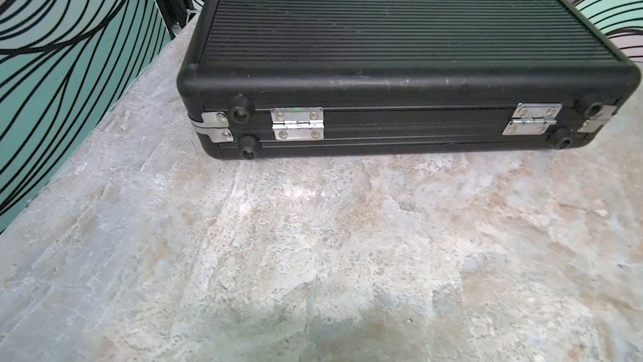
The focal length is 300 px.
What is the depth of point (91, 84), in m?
0.287
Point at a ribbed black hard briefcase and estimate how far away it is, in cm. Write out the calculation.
Pixel: (348, 54)
Edge pixels: (186, 56), (625, 56)
Apparent size = 625 - 186 = 439 px
Real size ≈ 28.8 cm
Depth = focal length * real size / apparent size = 300 * 28.8 / 439 = 19.7 cm
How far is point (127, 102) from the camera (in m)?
0.263
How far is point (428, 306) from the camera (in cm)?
17.3
